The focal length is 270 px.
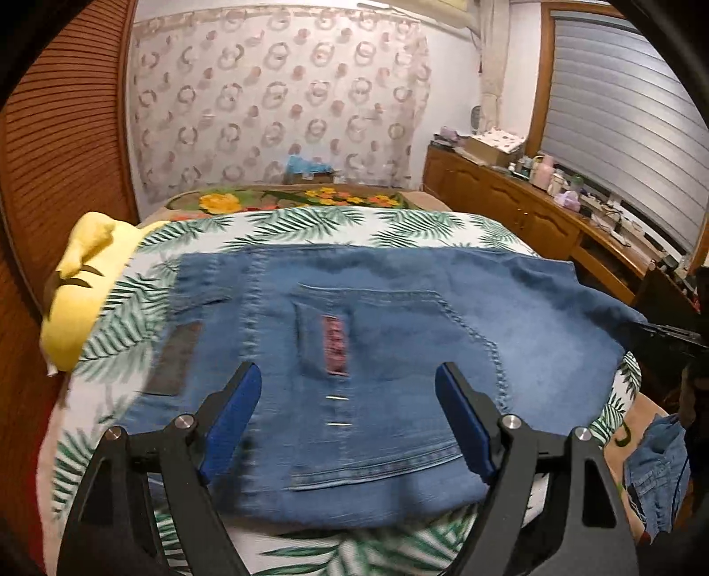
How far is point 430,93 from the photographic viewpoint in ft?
5.518

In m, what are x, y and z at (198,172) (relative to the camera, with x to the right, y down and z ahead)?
(-1.072, -0.905, 1.613)

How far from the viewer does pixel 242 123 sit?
4.960 ft

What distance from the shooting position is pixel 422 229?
412 mm

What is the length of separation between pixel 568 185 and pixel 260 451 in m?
1.914

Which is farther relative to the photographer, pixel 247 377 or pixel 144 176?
pixel 144 176

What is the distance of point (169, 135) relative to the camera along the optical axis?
1.363m

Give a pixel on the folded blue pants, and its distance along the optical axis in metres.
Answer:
(377, 355), 0.186 metres

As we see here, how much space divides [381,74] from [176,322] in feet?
7.110

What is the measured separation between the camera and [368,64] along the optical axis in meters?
1.447

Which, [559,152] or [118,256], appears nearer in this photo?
[118,256]

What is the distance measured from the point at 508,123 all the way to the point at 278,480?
7.804ft

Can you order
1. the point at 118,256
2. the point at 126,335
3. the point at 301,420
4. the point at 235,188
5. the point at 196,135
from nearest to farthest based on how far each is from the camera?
the point at 301,420 < the point at 126,335 < the point at 118,256 < the point at 235,188 < the point at 196,135

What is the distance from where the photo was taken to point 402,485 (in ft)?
0.387

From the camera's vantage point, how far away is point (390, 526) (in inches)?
4.11

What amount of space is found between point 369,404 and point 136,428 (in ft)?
0.490

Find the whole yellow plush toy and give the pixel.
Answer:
(80,288)

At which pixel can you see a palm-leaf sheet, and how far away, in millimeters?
[337, 226], 381 millimeters

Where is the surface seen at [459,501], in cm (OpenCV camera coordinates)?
(6.2, 11.2, 11.1)

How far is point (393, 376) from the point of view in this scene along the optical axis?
175mm
